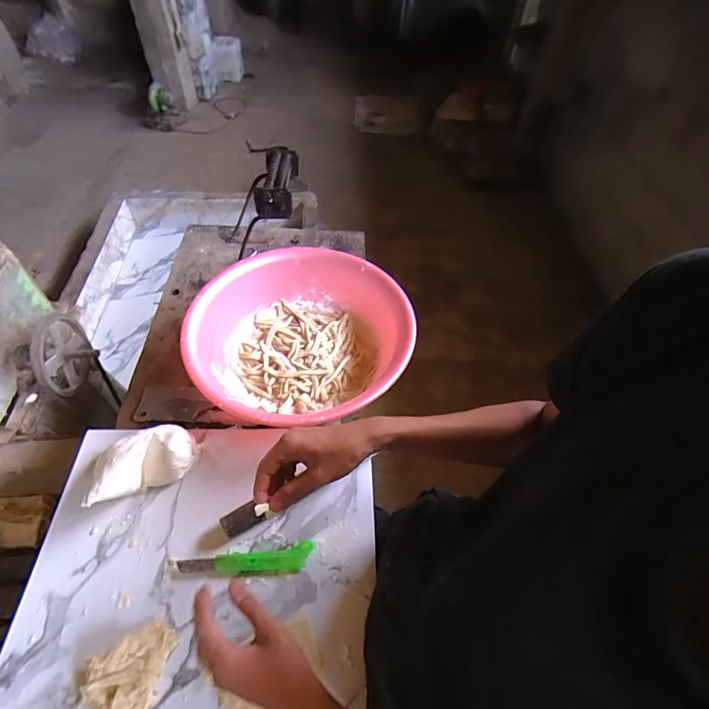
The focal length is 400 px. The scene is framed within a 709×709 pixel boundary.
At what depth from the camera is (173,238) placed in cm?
236.3

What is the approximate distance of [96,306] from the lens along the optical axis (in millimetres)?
1963

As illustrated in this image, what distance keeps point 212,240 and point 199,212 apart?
153.5 cm

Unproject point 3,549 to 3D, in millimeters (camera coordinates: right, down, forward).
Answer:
(-806, 448, 929)

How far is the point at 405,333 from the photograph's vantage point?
0.763 meters

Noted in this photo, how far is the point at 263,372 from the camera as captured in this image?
795mm

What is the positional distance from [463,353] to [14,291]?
5.650ft

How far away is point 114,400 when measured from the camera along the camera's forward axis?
47.79 inches

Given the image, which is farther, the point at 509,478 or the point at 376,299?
the point at 376,299

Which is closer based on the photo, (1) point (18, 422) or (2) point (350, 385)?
(2) point (350, 385)

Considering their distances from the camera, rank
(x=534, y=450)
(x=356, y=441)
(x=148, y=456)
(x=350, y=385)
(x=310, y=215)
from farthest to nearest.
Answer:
(x=310, y=215)
(x=350, y=385)
(x=148, y=456)
(x=356, y=441)
(x=534, y=450)

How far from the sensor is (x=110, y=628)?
54.0 cm

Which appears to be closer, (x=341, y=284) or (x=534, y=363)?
(x=341, y=284)

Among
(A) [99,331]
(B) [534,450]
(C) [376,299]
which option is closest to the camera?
(B) [534,450]

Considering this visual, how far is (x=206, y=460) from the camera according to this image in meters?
0.667

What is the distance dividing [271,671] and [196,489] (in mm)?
332

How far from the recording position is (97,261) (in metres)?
1.994

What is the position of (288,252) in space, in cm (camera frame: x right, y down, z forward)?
(-14.4, -22.3, 88.9)

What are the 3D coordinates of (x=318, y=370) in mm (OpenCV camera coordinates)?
(-71, 31, 790)

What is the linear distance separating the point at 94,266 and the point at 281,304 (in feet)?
5.089

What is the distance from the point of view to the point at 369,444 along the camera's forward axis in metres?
0.433

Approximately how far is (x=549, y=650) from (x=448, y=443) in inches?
9.15

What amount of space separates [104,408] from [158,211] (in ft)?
5.183
